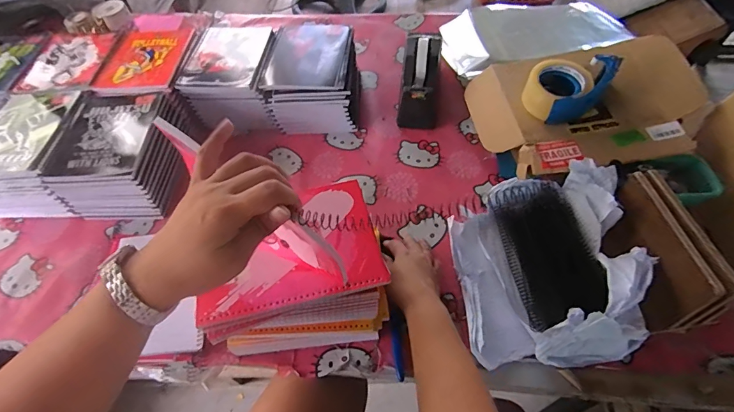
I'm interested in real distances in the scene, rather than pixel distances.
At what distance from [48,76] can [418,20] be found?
2.698 ft

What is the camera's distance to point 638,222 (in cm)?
56.9

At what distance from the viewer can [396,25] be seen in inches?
40.39

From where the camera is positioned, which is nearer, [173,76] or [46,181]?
[46,181]

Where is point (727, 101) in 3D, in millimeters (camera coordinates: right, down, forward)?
(600, -175, 670)

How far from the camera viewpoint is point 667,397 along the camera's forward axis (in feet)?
1.680

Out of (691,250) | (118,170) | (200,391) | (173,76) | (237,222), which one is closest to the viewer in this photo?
(237,222)

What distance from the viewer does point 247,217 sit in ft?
0.944

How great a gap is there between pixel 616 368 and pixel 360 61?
0.783 meters

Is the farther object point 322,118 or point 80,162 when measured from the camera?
point 322,118

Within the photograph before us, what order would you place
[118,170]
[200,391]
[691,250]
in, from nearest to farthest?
[691,250]
[118,170]
[200,391]

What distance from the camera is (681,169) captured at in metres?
0.670

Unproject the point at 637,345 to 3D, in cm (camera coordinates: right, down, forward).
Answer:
(35.2, 18.2, 52.5)

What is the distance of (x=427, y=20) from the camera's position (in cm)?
104.0

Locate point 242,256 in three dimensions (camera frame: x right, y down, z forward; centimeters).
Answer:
(-9.3, 3.8, 29.9)

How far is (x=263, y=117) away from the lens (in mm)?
804

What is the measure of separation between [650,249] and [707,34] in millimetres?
1204

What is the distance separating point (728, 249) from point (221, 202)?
0.782m

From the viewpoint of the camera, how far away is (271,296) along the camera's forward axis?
421mm

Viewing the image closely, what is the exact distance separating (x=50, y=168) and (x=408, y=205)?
0.583m

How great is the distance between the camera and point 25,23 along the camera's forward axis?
3.418 ft

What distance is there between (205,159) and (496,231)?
0.491m

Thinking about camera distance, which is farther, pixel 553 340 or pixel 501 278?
pixel 501 278
